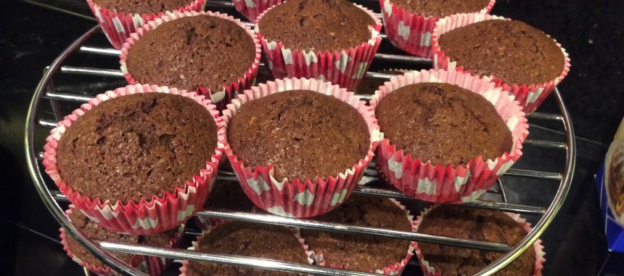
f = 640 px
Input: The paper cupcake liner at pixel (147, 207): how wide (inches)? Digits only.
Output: 2.6
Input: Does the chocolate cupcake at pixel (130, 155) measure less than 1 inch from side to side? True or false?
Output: false
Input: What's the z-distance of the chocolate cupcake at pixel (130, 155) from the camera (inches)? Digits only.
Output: 9.7
